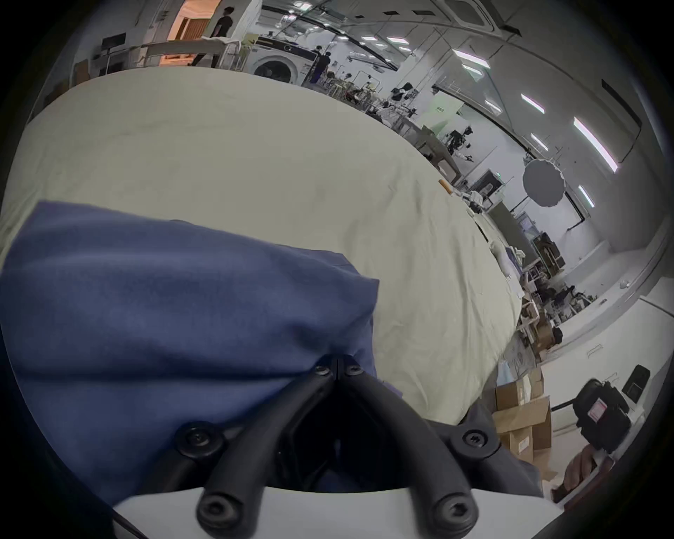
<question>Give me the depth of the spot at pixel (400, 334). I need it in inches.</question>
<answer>approximately 6.1 in</answer>
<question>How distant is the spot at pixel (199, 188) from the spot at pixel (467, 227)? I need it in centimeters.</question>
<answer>approximately 61.4 cm</answer>
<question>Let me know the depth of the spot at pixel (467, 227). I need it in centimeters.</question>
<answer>approximately 49.2 cm</answer>
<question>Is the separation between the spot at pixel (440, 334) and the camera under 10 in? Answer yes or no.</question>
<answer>yes</answer>
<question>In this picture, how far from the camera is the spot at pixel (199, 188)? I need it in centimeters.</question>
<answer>approximately 12.6 cm</answer>
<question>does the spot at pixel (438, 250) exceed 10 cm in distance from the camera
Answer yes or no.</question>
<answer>yes</answer>
